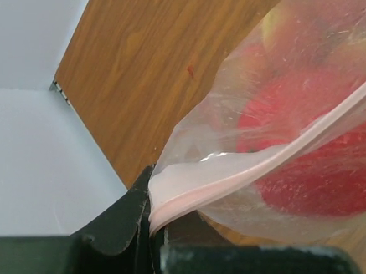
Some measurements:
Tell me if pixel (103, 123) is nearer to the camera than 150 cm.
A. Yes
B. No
A
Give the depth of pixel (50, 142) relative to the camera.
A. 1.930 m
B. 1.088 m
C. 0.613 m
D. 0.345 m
C
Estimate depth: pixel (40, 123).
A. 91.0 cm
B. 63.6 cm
B
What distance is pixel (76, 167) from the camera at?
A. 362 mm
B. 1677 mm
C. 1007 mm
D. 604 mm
D
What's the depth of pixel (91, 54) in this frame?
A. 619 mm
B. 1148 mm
A
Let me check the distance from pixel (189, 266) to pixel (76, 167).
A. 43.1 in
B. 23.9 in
B
